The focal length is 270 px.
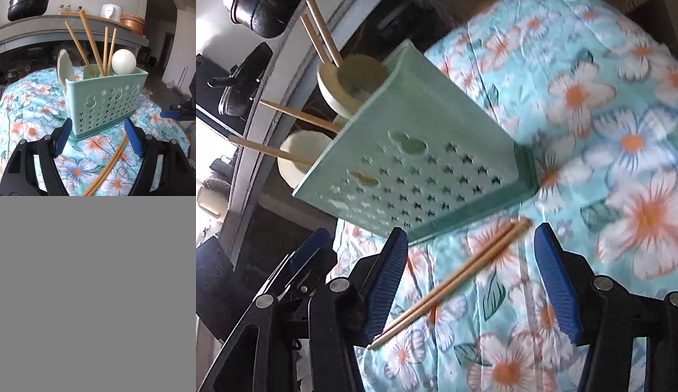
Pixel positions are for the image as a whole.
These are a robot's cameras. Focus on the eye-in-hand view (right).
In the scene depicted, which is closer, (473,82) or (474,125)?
(474,125)

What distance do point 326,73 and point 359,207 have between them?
0.131 meters

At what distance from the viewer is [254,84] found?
73.3cm

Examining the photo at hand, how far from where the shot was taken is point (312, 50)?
1.392ft

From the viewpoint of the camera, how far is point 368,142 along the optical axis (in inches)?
7.05

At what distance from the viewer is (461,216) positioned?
249mm

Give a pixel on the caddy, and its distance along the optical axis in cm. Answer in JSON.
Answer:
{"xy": [419, 174], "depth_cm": 20.6}

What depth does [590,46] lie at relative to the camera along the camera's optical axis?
20.1 centimetres

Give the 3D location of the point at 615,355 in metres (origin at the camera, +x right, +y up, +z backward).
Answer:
(0.040, -0.039, -0.046)

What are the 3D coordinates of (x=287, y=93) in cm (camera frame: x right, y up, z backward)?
(-33.5, 21.1, -50.3)

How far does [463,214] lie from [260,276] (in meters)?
1.497

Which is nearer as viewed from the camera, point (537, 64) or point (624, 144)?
point (624, 144)

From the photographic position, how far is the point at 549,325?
157mm

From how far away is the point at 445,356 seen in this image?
0.210 m

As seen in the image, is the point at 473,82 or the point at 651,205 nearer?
the point at 651,205

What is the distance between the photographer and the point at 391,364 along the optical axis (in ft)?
0.825

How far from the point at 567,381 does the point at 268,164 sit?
90.2cm

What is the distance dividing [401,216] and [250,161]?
693mm
